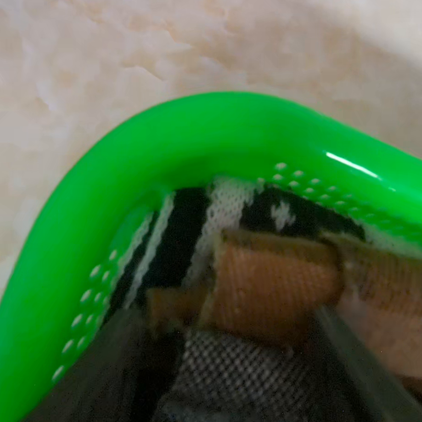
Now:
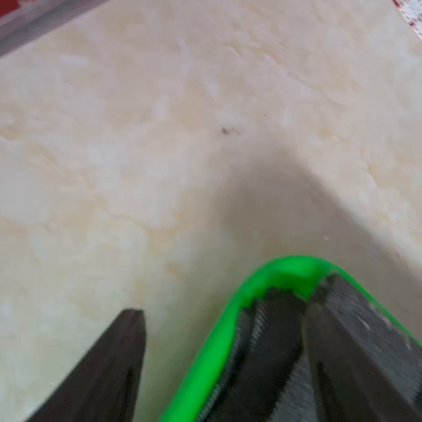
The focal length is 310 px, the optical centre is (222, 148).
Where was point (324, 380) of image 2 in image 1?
on the gripper
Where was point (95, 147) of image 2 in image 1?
out of view
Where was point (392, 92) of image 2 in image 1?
out of view
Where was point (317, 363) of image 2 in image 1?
on the gripper
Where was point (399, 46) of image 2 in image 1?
out of view
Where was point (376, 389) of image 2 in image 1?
on the gripper
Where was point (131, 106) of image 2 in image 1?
out of view
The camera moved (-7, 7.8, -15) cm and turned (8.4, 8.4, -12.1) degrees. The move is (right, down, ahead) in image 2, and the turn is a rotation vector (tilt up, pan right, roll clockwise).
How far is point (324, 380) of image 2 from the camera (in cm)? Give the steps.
Same point in image 1: it moves with the camera, so can't triangulate
Estimated depth ≈ 8.0 cm
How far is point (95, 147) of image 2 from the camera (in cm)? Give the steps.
Same point in image 1: out of view, so can't triangulate
Estimated depth ≈ 27.5 cm
